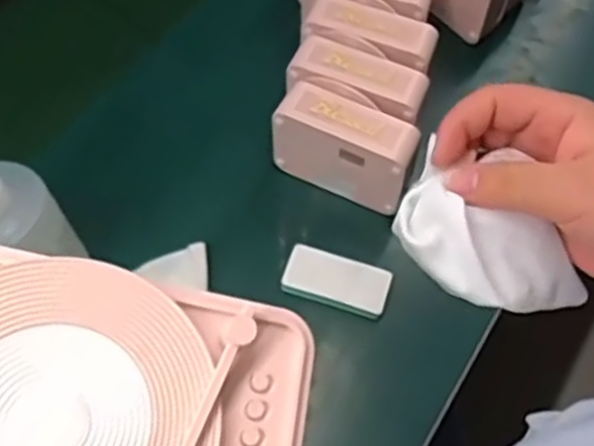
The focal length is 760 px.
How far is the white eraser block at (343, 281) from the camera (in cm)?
68.2
